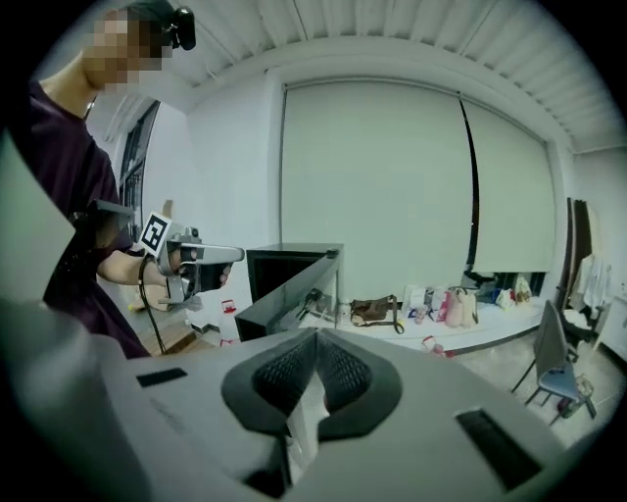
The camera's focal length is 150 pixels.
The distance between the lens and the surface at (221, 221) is 1201 millimeters.
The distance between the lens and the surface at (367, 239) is 1145 millimeters.
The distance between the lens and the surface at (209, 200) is 1194 millimeters.
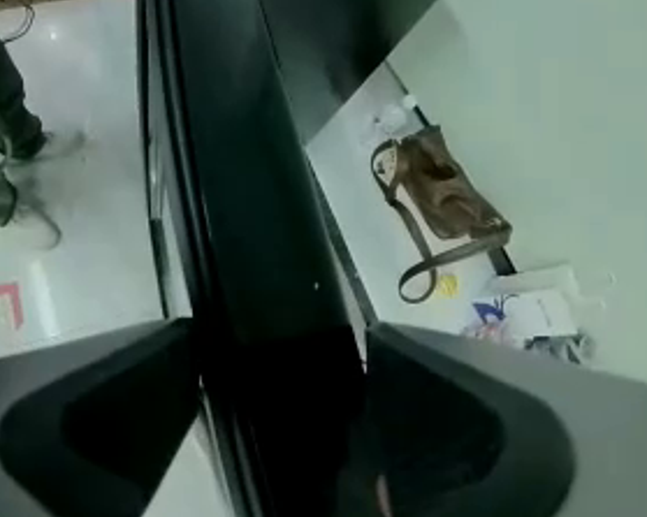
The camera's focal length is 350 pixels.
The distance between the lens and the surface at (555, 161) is 721 millimeters.
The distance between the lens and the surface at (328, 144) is 830 millimeters.
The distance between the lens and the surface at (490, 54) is 669 millimeters.
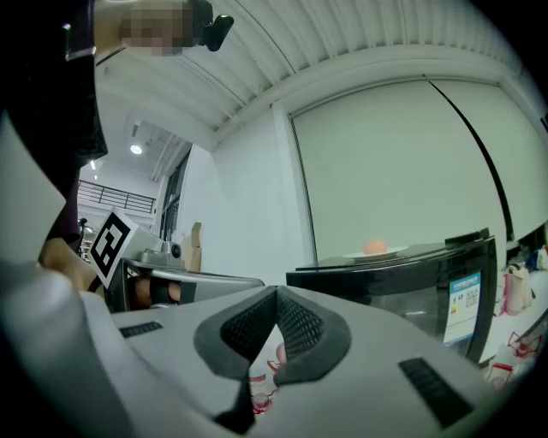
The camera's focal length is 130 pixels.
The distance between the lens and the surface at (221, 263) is 1237 millimeters.
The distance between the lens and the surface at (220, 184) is 1479 millimeters.
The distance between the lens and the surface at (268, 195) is 1041 millimeters.
